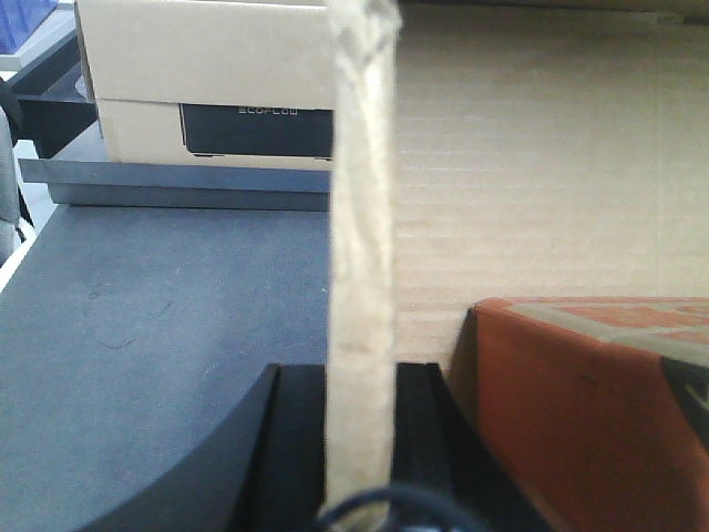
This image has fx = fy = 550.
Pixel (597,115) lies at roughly 10 in from the camera.
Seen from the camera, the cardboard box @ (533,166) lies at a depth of 10 in.
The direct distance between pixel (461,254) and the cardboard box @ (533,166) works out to 2 in.
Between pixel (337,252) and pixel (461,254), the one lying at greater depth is pixel (461,254).
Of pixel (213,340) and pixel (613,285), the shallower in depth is pixel (613,285).
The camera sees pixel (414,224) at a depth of 10 in.
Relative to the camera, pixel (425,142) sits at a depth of 10 in.
